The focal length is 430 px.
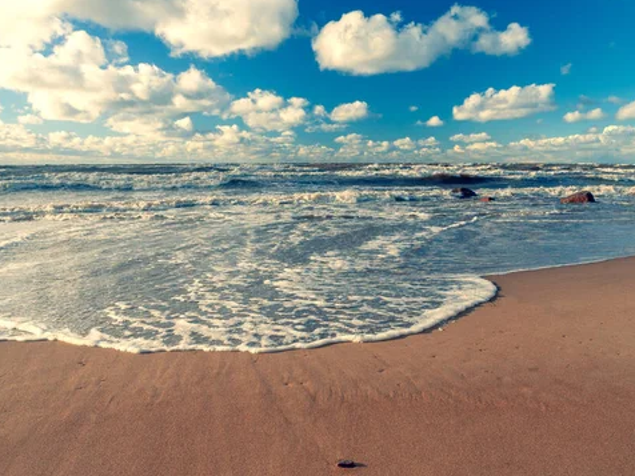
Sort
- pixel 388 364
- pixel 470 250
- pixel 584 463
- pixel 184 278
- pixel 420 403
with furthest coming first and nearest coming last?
pixel 470 250 > pixel 184 278 > pixel 388 364 > pixel 420 403 > pixel 584 463

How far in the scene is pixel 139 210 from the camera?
61.4 feet

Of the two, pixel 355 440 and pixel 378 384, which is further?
pixel 378 384

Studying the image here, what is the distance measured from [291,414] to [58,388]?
2.14 meters

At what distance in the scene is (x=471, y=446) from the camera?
9.42 feet

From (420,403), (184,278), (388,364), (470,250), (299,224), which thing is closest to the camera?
(420,403)

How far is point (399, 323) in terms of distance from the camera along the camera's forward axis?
516 cm

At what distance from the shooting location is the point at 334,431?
3108 mm

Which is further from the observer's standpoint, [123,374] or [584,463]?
[123,374]

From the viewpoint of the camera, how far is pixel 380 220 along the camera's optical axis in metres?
15.1

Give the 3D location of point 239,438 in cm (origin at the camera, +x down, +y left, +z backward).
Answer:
(142, 55, -307)

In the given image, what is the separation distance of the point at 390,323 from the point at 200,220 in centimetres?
1121

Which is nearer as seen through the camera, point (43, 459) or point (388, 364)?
point (43, 459)

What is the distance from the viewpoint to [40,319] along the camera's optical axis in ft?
18.1

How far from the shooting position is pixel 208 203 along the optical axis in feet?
70.5

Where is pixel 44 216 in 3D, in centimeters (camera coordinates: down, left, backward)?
(-80, 1016, -1662)

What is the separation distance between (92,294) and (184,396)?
3660 millimetres

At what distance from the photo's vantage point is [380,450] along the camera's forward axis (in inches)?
113

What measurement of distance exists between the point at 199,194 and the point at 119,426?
83.0ft

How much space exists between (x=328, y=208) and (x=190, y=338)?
1463 cm

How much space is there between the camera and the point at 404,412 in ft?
10.8

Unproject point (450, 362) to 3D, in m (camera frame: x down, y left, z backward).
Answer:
(1.21, -1.30, -4.11)

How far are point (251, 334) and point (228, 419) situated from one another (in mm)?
1664
